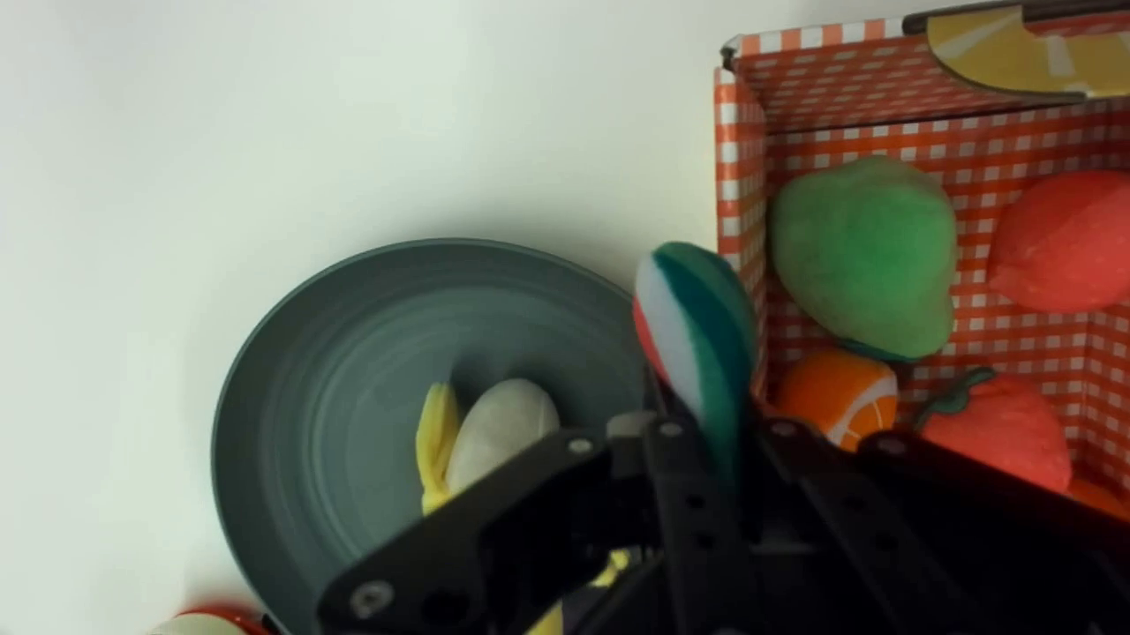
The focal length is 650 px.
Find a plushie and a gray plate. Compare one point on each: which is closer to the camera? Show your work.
Plushie: pixel (697, 310), depth ~ 14.9 cm
Gray plate: pixel (353, 353), depth ~ 31.4 cm
Comparison: 14.9 < 31.4
Closer to the camera: plushie
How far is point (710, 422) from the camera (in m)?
0.136
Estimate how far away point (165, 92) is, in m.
0.304
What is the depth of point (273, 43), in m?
0.292
